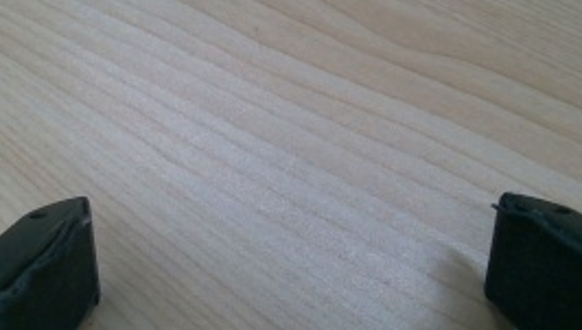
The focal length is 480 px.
The surface at column 392, row 280 — depth? Answer: About 109mm.
Is the surface at column 233, row 298 out past 52mm from the camera? Return a boolean. Answer: True
How far from the surface at column 274, row 210 is the surface at column 313, row 291? Answer: About 21mm.
Quick one: depth of the surface at column 309, row 272? Answer: About 108mm.
Is it more than 200mm from the camera to the surface at column 145, row 147? Return a boolean. Answer: False
Now find how far the surface at column 392, row 280 is from the surface at column 145, row 147. Answer: About 69mm.
Compute the depth of the surface at column 292, row 182 in camera coordinates. Answer: About 119mm.
